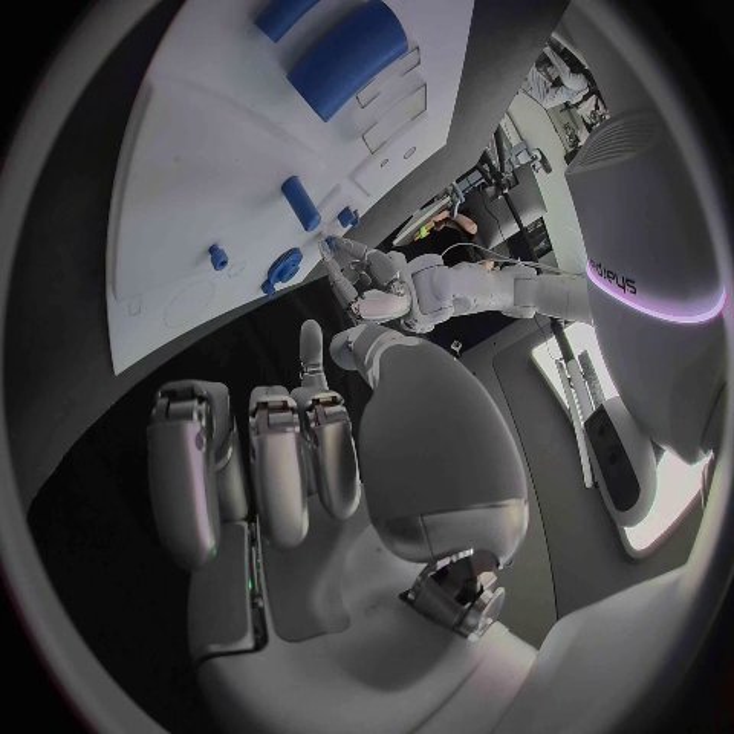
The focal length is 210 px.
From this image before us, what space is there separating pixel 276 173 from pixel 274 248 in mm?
122

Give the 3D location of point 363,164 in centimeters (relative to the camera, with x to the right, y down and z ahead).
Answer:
(0.1, -19.2, 19.9)

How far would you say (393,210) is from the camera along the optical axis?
489 millimetres

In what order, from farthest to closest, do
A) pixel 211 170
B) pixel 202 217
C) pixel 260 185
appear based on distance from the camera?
pixel 260 185 → pixel 202 217 → pixel 211 170

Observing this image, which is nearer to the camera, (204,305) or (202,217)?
(202,217)

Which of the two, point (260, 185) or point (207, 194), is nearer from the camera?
point (207, 194)

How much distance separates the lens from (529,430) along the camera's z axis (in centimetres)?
171.7

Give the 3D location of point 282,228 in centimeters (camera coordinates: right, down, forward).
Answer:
(-9.0, -12.2, 19.9)

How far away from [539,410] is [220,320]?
2.64m

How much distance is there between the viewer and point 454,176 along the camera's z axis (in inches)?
21.69

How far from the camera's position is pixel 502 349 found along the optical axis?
258.4 cm

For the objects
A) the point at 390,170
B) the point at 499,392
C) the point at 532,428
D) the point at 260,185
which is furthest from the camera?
the point at 499,392

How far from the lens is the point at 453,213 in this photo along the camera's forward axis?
1462 mm

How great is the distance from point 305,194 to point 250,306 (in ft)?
0.86

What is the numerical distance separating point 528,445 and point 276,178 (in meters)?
2.46

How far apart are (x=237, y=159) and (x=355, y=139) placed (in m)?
0.12

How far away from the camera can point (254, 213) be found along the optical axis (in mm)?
135

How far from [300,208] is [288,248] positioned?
0.14 metres

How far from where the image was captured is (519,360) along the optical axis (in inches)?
89.43

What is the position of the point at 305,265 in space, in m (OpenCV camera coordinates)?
(-0.114, -0.159, 0.378)

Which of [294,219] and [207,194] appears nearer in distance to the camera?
[207,194]

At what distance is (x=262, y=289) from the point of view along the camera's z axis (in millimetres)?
312

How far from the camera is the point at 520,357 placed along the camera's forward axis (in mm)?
2279
